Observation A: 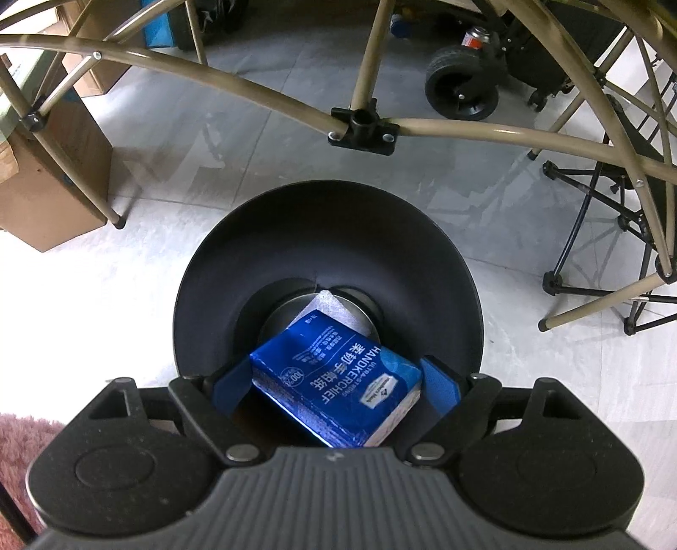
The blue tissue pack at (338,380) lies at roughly 13.3cm from the camera.
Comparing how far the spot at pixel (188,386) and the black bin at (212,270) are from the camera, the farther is the black bin at (212,270).
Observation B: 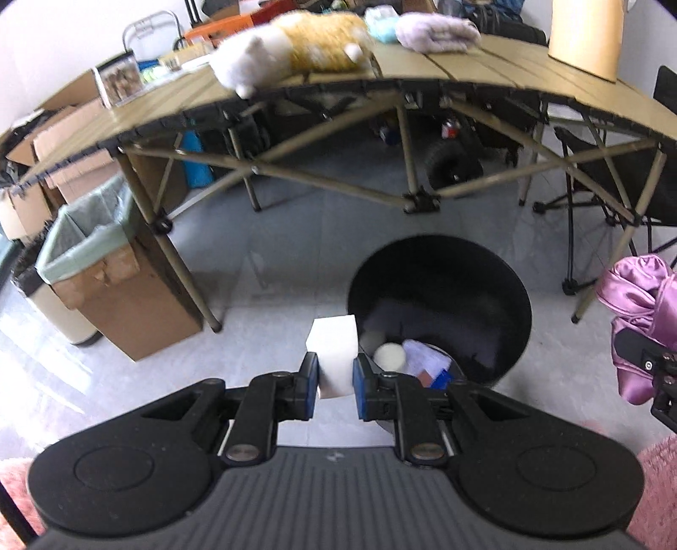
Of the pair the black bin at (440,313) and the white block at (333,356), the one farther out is the black bin.
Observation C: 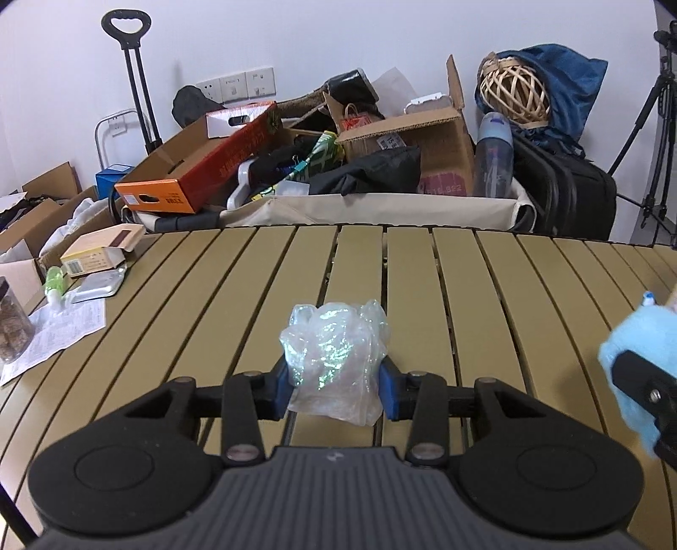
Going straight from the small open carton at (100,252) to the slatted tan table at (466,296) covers 48.9cm.
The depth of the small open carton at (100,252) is 37.2cm.
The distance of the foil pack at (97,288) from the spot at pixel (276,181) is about 34.2cm.
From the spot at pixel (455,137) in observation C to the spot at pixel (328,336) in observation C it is 48.5cm.
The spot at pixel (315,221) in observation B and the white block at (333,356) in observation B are 76.1cm apart.
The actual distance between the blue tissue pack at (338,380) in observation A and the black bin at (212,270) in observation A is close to 14.5cm.
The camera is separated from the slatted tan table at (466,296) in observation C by 29.1cm.
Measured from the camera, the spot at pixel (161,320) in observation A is 45.3cm away.
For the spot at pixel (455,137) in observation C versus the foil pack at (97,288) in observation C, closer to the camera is the foil pack at (97,288) in observation C.
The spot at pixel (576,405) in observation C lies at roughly 17.8cm from the camera.
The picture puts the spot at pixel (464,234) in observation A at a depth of 54.2cm.
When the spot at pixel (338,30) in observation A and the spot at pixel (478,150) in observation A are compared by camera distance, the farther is the spot at pixel (338,30) in observation A.
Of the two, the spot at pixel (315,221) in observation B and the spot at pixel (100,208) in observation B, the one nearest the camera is the spot at pixel (100,208) in observation B.
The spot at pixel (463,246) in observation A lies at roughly 53.5cm from the camera.
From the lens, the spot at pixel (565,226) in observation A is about 58.0cm away.
